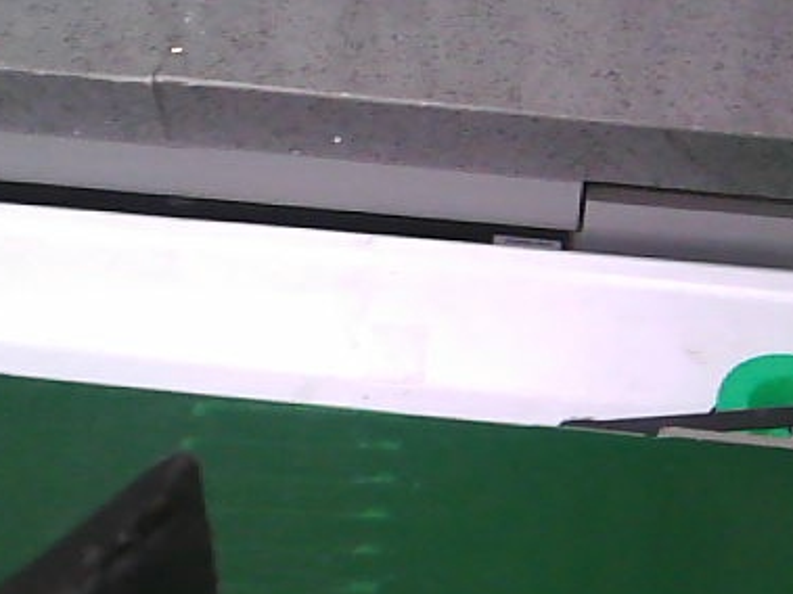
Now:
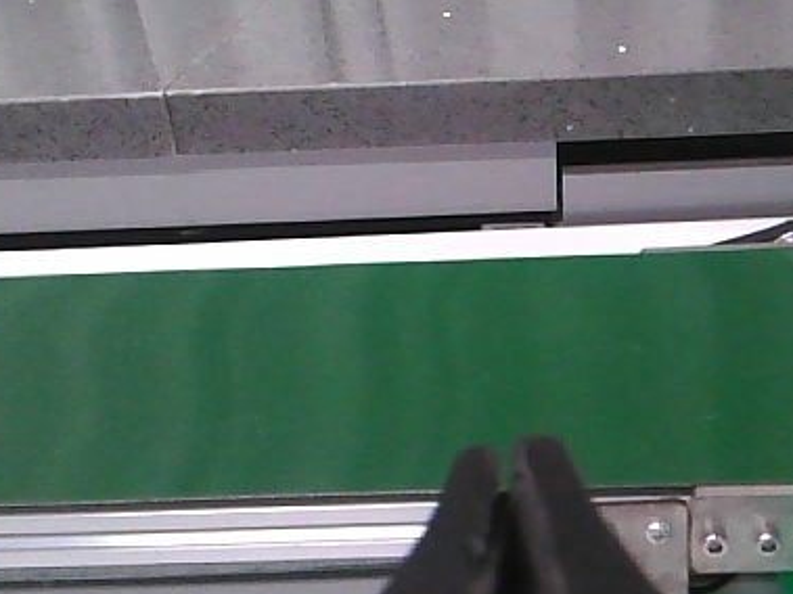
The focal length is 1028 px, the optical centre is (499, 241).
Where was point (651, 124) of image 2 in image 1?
[692, 178]
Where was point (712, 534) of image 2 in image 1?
out of view
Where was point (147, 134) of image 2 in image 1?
[133, 118]
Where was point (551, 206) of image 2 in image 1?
[570, 225]
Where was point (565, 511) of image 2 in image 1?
on the gripper
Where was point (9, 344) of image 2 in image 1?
out of view
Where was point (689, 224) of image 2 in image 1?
[713, 270]
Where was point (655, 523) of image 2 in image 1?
out of view
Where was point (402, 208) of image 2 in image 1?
[410, 211]
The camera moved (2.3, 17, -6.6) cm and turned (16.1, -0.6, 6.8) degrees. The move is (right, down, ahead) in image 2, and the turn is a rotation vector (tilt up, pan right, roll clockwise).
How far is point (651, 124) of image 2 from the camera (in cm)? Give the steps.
In image 1: (692, 178)
Lens distortion: small
Corrected for the turn = (692, 178) rotated by (-16.1, 0.6, -6.8) degrees = (716, 446)
Disparity in y = 446 - 124 = 322 px
Pixels from centre = 446 - 241 = 205 px
Depth = (focal length * move down - pixels from centre * move ahead) / disparity = (1028 * 17 - 205 * (-6.6)) / 322 = (17476 - (-1353)) / 322 = 18829 / 322 = 58.5 cm
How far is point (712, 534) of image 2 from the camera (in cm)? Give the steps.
In image 1: out of view, so can't triangulate
Depth: about 28.9 cm
